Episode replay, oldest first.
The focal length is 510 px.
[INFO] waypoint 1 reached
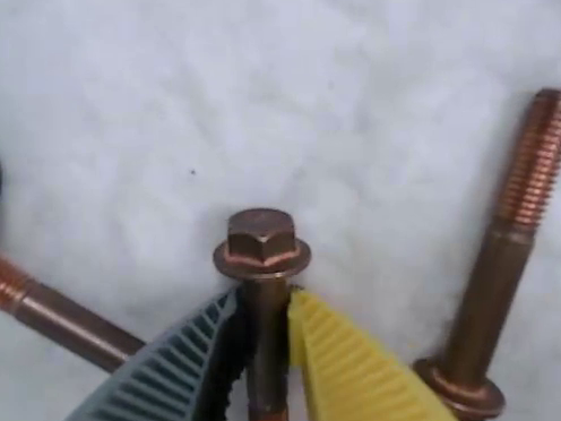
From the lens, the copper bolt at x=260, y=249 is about eleven centimetres away.
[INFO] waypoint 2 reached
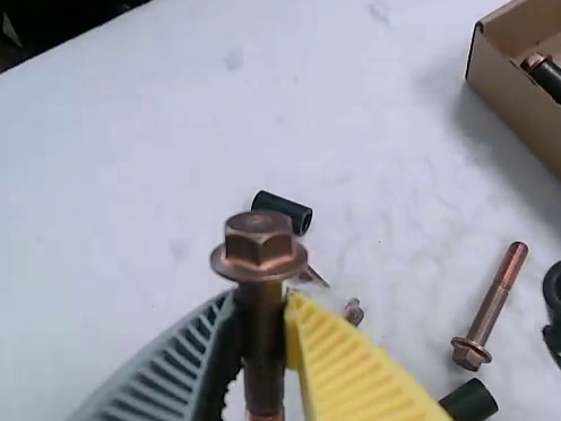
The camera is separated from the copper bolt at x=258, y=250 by eleven centimetres.
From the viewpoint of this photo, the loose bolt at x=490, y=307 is twenty-seven centimetres away.
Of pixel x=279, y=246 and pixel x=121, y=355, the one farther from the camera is pixel x=121, y=355.
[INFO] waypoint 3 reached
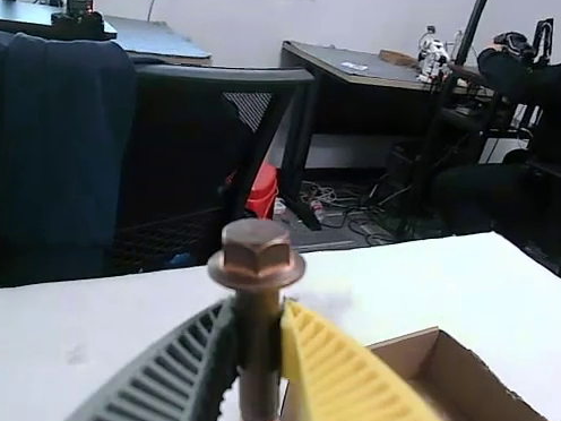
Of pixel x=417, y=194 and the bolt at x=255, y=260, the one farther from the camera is pixel x=417, y=194.
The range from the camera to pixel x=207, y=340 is eleven centimetres.
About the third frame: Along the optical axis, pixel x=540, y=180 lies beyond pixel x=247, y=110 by ninety-two centimetres.
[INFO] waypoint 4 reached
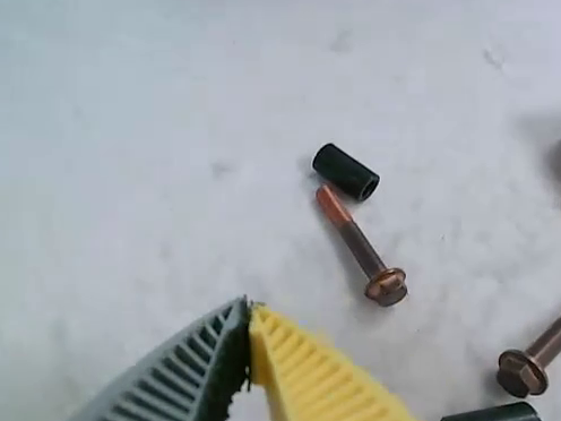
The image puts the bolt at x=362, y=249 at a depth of twenty-six centimetres.
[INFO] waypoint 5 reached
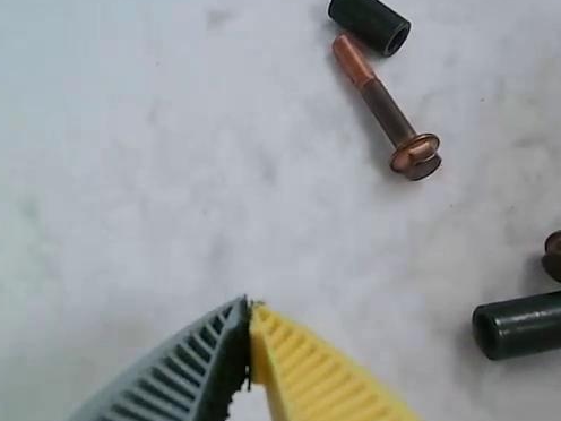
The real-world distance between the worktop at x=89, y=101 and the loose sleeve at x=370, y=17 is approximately fourteen centimetres.
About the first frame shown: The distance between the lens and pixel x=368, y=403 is nine centimetres.
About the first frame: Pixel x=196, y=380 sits ten centimetres from the camera.
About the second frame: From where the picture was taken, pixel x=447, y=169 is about thirty-two centimetres away.
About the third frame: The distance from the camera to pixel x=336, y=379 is ten centimetres.
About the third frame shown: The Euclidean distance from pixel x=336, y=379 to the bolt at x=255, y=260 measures three centimetres.
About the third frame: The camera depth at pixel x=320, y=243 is two hundred sixteen centimetres.
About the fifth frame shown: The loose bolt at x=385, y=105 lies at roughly twenty-two centimetres from the camera.
